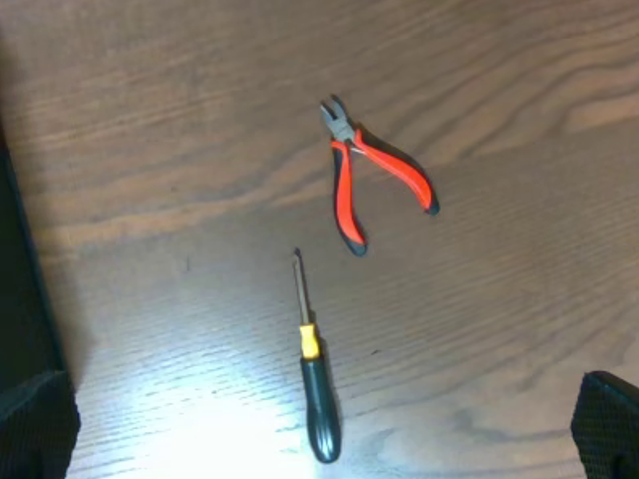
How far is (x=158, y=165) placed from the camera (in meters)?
0.370

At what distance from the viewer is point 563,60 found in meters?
0.375

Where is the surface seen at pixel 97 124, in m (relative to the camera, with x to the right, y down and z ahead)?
(-0.156, -0.081, 0.366)

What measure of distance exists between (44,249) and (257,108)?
0.594 feet

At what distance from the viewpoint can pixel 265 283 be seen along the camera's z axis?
1.242 feet

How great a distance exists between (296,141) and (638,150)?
253 millimetres

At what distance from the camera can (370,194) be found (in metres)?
0.377

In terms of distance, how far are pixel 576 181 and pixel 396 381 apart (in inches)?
7.82

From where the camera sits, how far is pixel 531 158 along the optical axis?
14.95 inches

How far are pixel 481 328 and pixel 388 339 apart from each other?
0.070 meters

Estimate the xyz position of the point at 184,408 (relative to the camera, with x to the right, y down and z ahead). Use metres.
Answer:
(-0.098, 0.123, 0.383)

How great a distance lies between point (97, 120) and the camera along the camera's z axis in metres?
0.366

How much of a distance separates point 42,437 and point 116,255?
1.000 feet

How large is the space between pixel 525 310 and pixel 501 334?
0.025 metres

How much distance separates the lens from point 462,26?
371mm

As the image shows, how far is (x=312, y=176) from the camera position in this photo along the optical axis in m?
0.374

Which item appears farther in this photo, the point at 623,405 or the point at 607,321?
the point at 607,321

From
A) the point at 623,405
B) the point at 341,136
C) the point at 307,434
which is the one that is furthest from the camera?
the point at 307,434

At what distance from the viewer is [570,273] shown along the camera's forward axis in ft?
1.270

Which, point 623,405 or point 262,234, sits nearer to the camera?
point 623,405

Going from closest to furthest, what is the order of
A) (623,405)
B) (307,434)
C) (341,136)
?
1. (623,405)
2. (341,136)
3. (307,434)

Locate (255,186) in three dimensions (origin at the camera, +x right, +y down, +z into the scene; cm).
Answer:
(-4.5, -3.8, 37.3)

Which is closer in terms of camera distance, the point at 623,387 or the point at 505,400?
the point at 623,387
